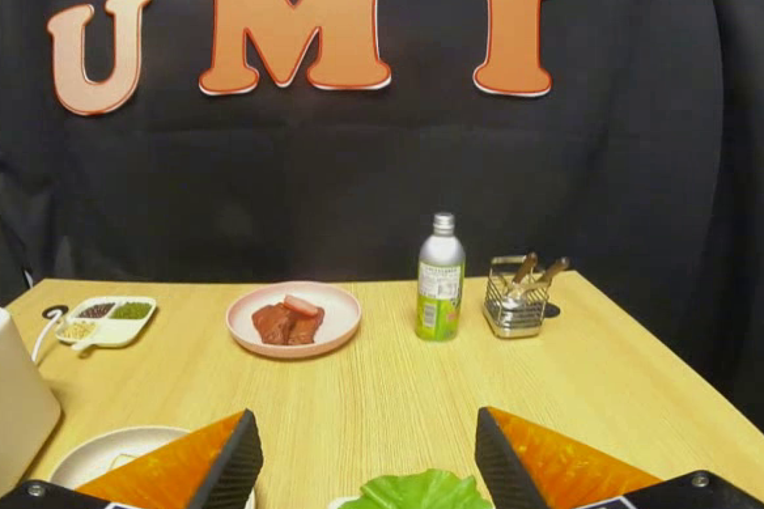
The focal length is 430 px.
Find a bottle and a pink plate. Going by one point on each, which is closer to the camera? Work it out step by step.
Bottle: at (441, 279), depth ≈ 55.3 cm
Pink plate: at (245, 322), depth ≈ 62.9 cm
Comparison: 55.3 < 62.9
Closer to the camera: bottle
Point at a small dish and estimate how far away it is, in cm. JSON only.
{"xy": [111, 321], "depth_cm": 58.9}
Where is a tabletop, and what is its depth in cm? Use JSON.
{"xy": [357, 394], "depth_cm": 48.3}
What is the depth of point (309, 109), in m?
0.78
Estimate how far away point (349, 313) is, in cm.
65.7
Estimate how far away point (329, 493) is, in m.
0.33
